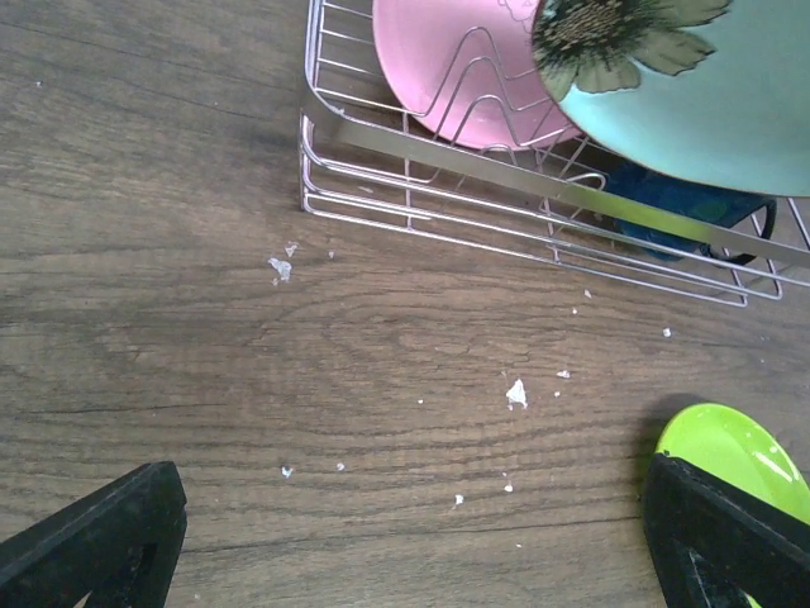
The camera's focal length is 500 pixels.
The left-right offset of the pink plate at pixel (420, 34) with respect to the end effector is 6 mm to the right.
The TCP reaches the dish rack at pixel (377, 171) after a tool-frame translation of 23 mm to the left, 13 mm up and 279 mm forward.
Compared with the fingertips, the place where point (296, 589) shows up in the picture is lower.
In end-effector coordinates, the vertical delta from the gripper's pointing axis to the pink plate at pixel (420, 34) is 97 mm up.
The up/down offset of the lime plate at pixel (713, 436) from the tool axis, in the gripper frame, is 160 mm down.
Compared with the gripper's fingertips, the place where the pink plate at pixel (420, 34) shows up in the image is higher.
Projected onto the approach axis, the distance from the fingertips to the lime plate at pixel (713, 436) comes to 210 mm.
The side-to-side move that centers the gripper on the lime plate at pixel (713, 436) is 217 mm to the right.
